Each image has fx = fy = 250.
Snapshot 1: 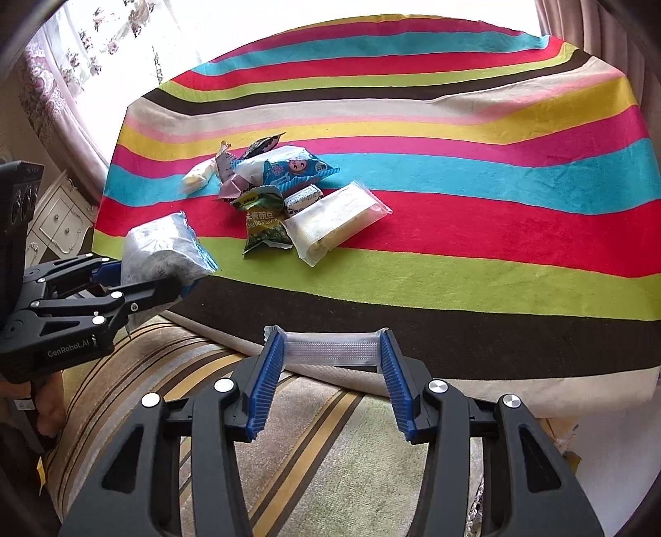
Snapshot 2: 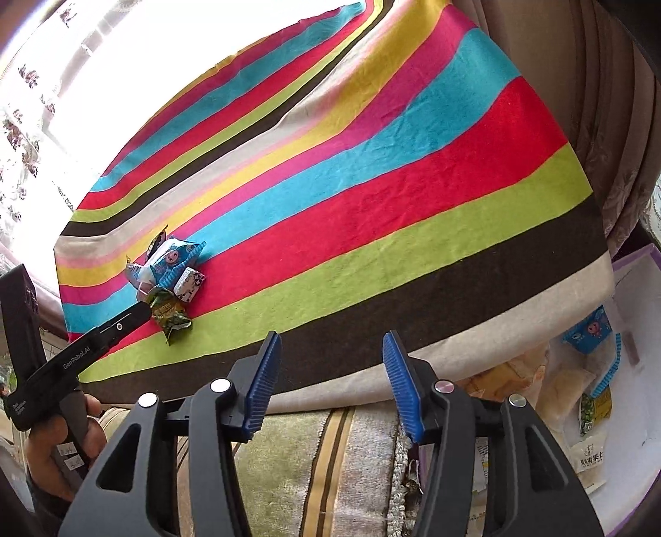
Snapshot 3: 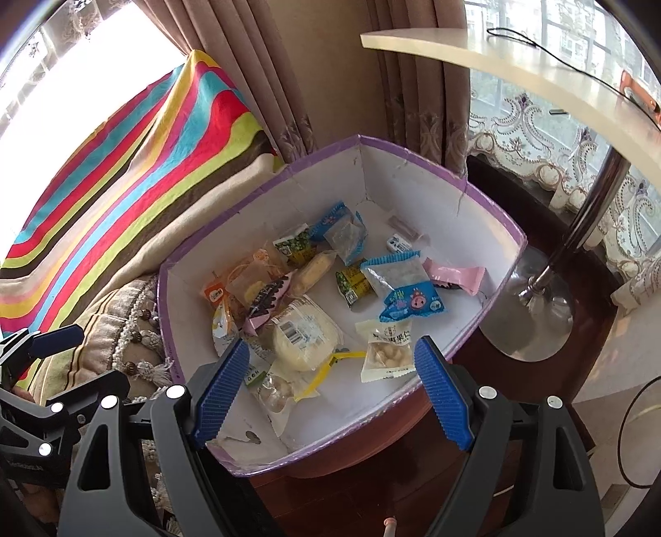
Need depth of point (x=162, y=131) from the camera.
35.1 centimetres
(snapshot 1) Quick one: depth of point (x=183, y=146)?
39.6 centimetres
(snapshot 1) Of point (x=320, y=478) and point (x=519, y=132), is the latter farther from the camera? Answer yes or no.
yes
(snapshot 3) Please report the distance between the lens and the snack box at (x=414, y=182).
27.7 centimetres
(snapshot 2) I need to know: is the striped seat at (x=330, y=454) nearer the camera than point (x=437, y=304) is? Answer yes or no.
yes
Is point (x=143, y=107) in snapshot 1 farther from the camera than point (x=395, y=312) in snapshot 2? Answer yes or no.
yes
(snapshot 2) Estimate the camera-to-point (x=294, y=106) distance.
33.6 centimetres
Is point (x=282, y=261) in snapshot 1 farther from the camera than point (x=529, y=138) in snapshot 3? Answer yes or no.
no
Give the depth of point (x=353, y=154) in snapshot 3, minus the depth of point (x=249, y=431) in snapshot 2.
24.4 centimetres
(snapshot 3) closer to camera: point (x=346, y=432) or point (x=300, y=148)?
point (x=346, y=432)
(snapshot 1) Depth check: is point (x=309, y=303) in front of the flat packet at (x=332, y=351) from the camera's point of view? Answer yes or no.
no
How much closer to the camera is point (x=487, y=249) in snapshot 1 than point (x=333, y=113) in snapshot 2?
11.8 centimetres
